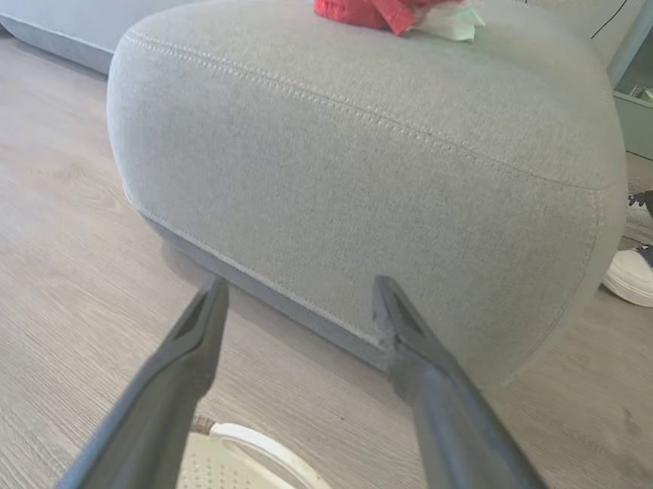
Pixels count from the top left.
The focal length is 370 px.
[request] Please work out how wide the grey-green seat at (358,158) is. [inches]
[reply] about 14.0 in
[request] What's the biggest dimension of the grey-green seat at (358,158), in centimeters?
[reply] about 55.0 cm
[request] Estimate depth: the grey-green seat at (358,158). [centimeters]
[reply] about 29.9 cm
